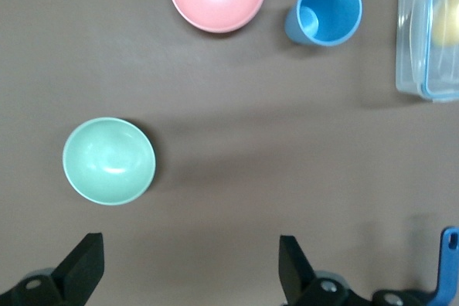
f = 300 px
**Question:** Up or down relative to the camera picture to get the arm pointing at the blue cup located at [324, 18]? Use a full sentence.
**Answer:** Seen from the hand camera, aiming at the blue cup located at [324, 18] calls for a shift up.

**Question:** would 23 centimetres of forward travel leave the gripper short of the green bowl located at [107, 156]
**Answer:** yep

**Question:** how far forward along the approach axis is the blue cup located at [324, 18] relative to the finger tips
Use a full sentence.
**Answer:** In the pointing direction, the distance still to close between the jaws and the blue cup located at [324, 18] is 31.6 centimetres.

**Question:** From the wrist camera view, is the green bowl located at [107, 156] on the gripper's left side?
**Answer:** yep

